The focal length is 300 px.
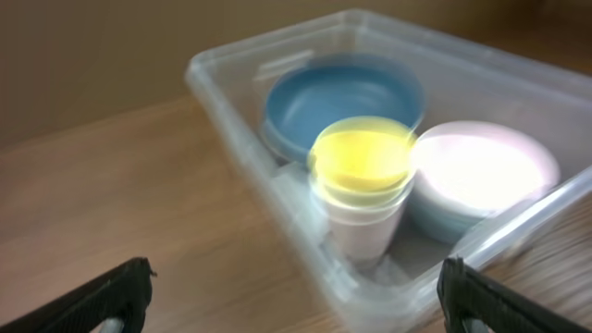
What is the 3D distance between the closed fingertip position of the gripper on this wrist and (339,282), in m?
0.069

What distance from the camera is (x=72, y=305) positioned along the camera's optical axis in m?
0.064

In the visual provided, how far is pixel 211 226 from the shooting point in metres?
0.351

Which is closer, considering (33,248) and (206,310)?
(206,310)

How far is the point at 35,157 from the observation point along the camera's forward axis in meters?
0.507

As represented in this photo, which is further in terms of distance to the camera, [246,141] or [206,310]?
[206,310]

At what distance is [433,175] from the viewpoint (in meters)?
0.274

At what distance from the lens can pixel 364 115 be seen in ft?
1.357

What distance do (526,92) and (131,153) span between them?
52.5cm

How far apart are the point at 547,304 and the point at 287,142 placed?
11.12 inches

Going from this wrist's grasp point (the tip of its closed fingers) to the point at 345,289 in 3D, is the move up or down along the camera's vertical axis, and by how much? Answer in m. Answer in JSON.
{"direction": "down", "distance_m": 0.029}

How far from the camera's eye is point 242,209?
0.365 meters

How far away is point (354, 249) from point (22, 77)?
1.971 ft

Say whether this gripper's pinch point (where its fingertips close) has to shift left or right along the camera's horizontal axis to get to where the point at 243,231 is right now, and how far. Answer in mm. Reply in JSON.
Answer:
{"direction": "left", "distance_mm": 59}

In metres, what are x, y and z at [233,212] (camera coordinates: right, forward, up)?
(-0.076, 0.363, -0.055)

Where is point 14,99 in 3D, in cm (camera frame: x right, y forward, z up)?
(-48.4, 51.0, 11.6)

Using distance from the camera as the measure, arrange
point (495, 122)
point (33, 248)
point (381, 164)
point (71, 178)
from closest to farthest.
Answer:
point (381, 164)
point (495, 122)
point (33, 248)
point (71, 178)

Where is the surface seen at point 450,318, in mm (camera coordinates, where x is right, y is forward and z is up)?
(46, 88, -45)

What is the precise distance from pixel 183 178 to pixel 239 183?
0.084 metres

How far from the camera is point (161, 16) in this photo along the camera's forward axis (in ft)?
1.688

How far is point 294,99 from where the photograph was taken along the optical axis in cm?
43.1

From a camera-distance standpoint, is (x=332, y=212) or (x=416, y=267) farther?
(x=416, y=267)

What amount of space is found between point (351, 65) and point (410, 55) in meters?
0.083

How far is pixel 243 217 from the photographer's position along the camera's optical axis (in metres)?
0.355

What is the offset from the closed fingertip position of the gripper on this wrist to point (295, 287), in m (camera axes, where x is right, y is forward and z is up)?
(0.000, 0.189, -0.080)

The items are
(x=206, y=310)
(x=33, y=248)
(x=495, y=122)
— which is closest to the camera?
(x=206, y=310)

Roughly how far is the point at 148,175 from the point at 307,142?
0.237 meters
